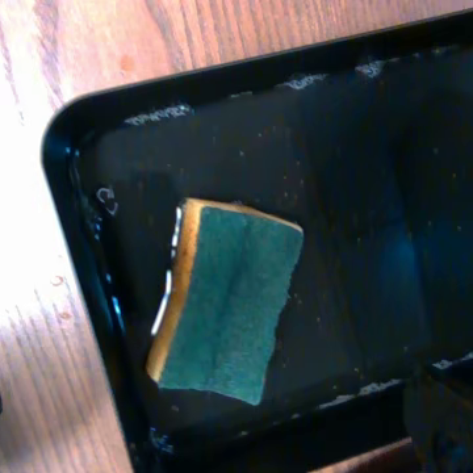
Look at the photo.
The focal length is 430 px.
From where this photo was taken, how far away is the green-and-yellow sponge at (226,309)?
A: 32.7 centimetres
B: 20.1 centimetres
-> B
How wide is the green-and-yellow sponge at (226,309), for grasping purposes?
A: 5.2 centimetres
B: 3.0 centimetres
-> A
